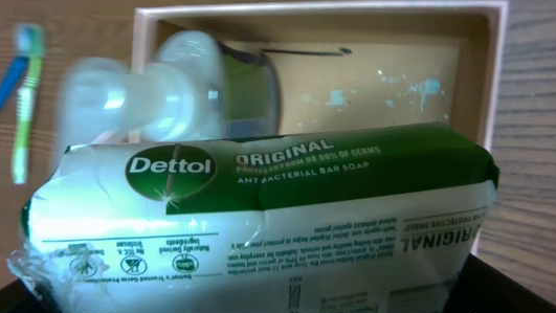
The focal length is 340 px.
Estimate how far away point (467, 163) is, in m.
0.064
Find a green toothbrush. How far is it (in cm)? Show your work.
Position in the image: (30, 45)
Opposite edges: (25, 181), (30, 25)
Size in the image = √((30 - 25)² + (181 - 25)²) = 156 px
True size ≈ 18.4 cm
Distance = focal length × true size / size in the image = 340 × 18.4 / 156 = 40.1 cm
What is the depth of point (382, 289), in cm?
6.8
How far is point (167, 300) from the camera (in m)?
0.062
